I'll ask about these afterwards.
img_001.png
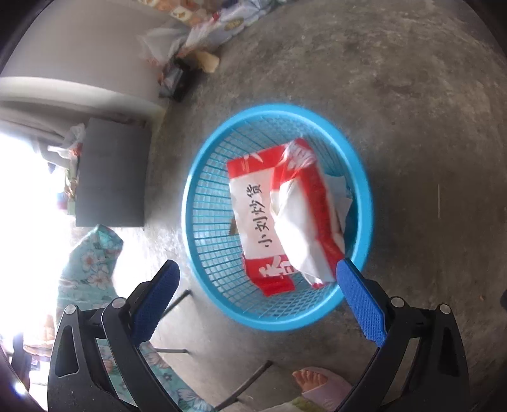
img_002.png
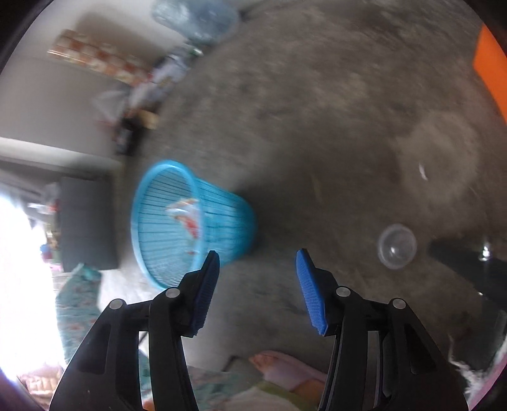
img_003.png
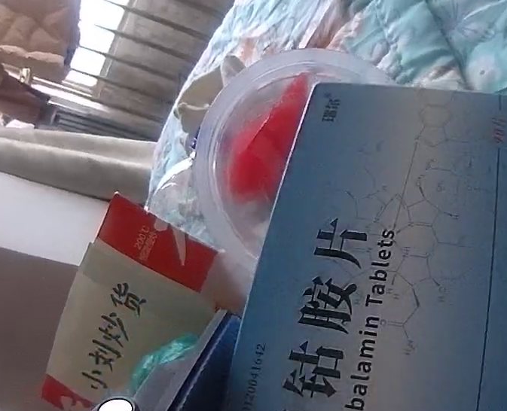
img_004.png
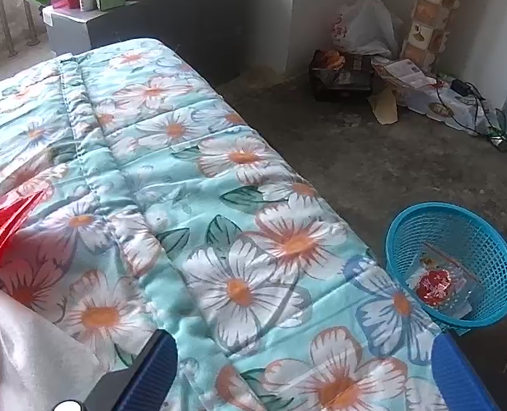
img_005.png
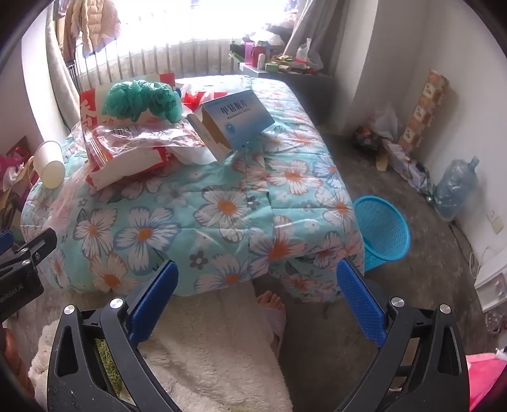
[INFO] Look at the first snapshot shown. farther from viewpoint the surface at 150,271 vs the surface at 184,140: The surface at 150,271.
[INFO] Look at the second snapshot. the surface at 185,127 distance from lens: 26.2 inches.
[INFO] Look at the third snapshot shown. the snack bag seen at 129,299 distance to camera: 10.1 inches.
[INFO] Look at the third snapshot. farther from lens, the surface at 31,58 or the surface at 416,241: The surface at 31,58.
